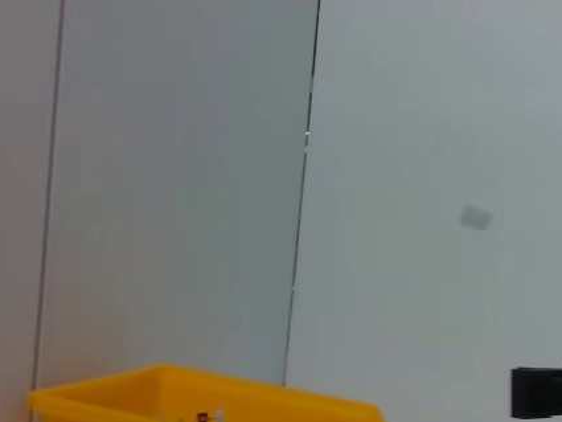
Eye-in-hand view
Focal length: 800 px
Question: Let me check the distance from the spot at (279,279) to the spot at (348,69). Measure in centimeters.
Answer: Close to 24.3 centimeters.

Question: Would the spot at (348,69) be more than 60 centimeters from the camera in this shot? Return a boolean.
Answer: true

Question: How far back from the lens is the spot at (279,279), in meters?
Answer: I'd estimate 0.875 meters.

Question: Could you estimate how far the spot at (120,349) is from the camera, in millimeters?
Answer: Around 624 millimeters.

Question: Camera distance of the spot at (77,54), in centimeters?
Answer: I'd say 55.7 centimeters.

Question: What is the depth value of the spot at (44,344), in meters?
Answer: I'd estimate 0.548 meters.

